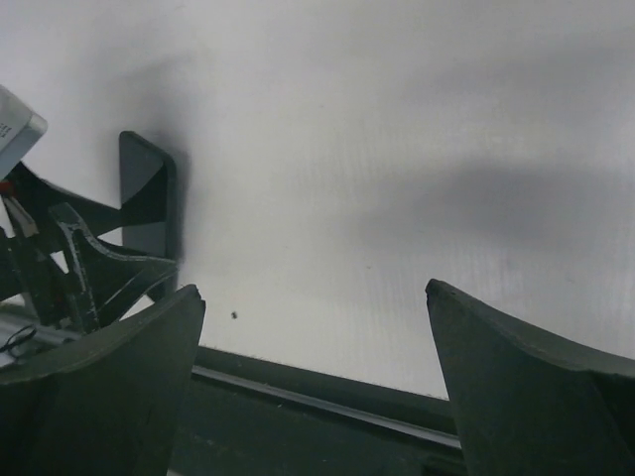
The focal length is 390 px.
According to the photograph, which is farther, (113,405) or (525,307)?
(525,307)

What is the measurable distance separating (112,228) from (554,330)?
1.111 feet

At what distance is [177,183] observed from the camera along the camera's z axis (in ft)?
1.016

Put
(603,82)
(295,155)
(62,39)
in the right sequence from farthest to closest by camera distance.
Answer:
(62,39) → (295,155) → (603,82)

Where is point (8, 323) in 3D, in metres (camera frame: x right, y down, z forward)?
(-0.433, 0.112, 0.535)

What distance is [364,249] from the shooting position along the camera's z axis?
237 millimetres

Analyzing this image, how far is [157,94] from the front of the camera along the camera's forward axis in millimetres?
297

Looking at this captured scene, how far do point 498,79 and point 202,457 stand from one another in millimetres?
410

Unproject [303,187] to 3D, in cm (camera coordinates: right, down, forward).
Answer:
(-1.0, -3.6, 24.9)

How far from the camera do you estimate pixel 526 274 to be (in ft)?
0.631

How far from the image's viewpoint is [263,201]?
26.9 cm

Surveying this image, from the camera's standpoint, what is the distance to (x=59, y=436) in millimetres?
67

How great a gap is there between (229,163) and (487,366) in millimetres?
227

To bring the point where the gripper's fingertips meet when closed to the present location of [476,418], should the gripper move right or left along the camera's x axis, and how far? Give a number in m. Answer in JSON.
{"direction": "right", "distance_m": 0.044}

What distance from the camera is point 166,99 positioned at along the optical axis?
29.3 cm

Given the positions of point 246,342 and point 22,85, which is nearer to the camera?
point 246,342

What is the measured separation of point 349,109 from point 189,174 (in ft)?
0.477

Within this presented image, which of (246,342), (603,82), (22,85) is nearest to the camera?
(603,82)

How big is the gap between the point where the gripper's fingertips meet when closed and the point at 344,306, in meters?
0.110

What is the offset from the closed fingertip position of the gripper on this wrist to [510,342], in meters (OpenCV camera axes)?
(0.044, 0.004, -0.065)

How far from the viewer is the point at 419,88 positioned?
0.197 metres

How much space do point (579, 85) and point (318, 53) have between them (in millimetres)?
132

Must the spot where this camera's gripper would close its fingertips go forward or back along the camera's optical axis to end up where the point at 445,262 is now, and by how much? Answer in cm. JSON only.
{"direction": "forward", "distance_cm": 6.3}

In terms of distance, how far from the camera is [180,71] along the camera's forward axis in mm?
279

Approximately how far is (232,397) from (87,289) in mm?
161

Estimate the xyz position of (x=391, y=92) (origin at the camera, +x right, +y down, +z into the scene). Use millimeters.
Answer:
(39, -80, 205)

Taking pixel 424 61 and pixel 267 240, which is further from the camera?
pixel 267 240
